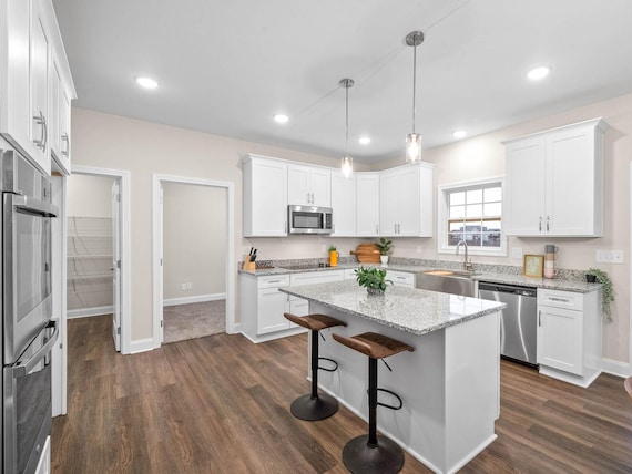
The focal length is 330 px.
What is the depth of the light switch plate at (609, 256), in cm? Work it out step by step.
Edge pixels: (595, 256), (623, 257)
Actual span ≈ 28.7 cm
Span in the image = √((623 − 595)² + (257 − 256)²) = 28 px
Distance = focal length × actual span ÷ span in the image = 330 × 28.7 ÷ 28 = 338.2 cm
